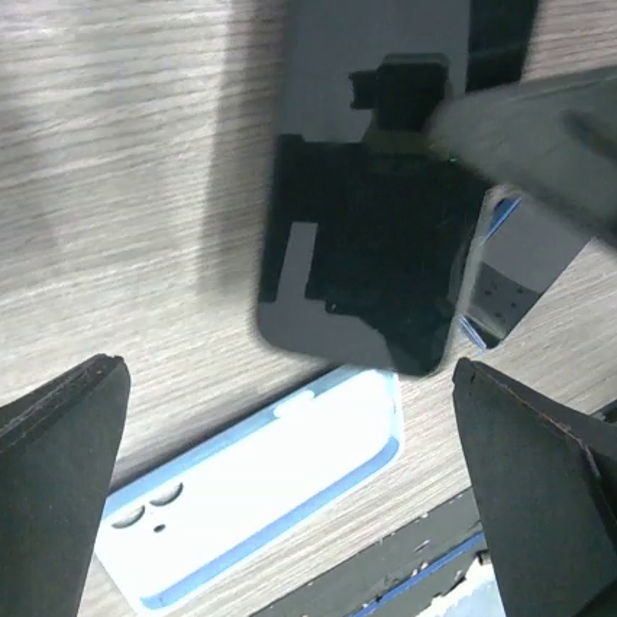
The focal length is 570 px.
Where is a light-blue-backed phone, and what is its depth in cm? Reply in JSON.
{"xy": [232, 496], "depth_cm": 26.5}
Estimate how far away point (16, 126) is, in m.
0.157
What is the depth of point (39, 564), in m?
0.096
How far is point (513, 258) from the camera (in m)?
0.294
